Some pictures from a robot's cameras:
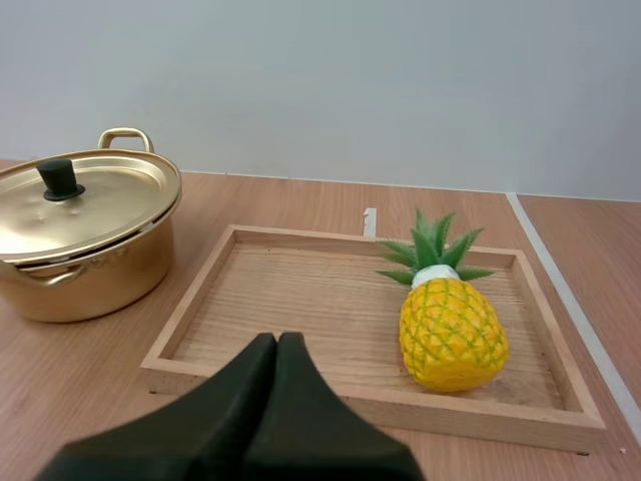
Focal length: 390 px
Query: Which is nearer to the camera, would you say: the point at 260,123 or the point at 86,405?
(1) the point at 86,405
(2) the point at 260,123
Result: (1) the point at 86,405
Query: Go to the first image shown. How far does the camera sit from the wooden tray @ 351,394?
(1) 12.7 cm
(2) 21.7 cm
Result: (2) 21.7 cm
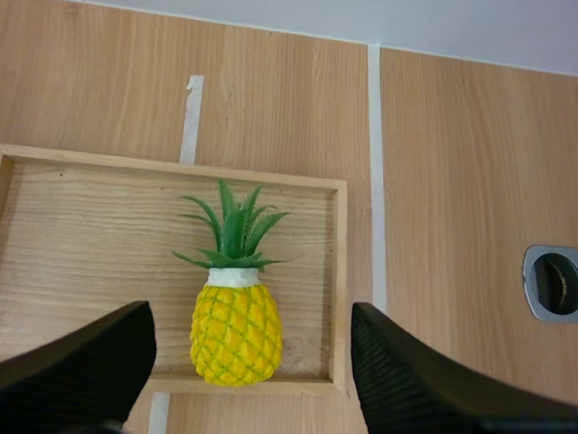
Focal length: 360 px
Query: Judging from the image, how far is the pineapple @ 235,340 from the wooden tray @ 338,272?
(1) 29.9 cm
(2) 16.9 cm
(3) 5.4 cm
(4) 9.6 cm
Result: (4) 9.6 cm
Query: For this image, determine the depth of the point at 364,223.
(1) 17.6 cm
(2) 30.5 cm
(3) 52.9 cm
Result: (2) 30.5 cm
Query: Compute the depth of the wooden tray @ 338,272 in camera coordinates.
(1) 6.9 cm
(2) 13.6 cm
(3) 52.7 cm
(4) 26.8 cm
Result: (4) 26.8 cm
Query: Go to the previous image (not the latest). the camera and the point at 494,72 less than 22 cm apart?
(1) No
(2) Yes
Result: (1) No
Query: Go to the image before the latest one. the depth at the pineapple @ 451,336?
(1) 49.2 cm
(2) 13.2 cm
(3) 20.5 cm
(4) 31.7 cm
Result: (3) 20.5 cm
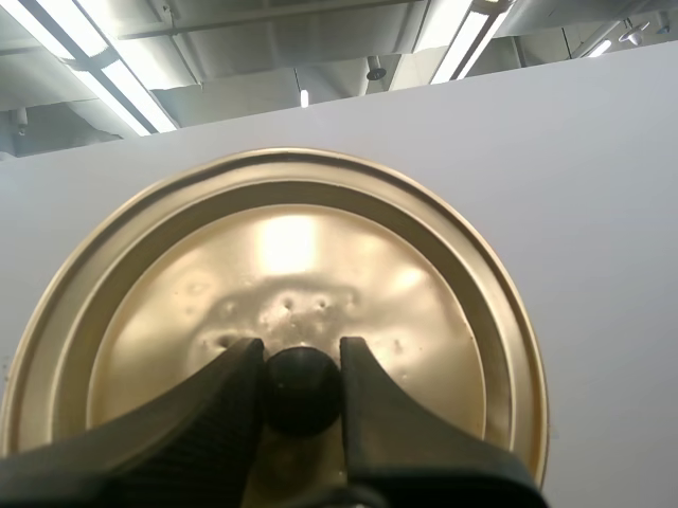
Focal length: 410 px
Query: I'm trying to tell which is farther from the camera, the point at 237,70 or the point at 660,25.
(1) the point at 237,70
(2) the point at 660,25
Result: (2) the point at 660,25
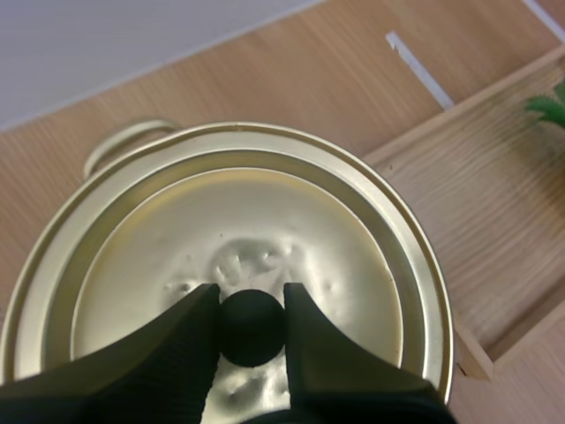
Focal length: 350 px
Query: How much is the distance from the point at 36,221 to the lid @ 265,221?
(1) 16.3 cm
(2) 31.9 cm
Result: (1) 16.3 cm
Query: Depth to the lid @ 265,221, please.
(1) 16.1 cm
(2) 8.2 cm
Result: (1) 16.1 cm
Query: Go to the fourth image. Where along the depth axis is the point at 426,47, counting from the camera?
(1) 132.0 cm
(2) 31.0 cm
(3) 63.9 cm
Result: (2) 31.0 cm
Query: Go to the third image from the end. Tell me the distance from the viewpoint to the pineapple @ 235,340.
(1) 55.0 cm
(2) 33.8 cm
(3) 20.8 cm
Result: (3) 20.8 cm
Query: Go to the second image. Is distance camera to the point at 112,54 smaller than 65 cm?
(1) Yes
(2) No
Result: (1) Yes
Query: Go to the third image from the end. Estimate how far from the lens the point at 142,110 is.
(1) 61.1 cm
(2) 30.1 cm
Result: (2) 30.1 cm
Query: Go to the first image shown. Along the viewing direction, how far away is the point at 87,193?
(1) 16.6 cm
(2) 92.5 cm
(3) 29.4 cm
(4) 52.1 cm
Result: (3) 29.4 cm
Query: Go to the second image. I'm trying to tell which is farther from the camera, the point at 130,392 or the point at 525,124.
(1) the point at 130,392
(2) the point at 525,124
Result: (2) the point at 525,124
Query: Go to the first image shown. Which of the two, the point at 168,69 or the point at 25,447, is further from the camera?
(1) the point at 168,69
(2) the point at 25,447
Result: (1) the point at 168,69
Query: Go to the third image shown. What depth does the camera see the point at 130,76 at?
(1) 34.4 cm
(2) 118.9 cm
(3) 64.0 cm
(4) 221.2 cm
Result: (4) 221.2 cm
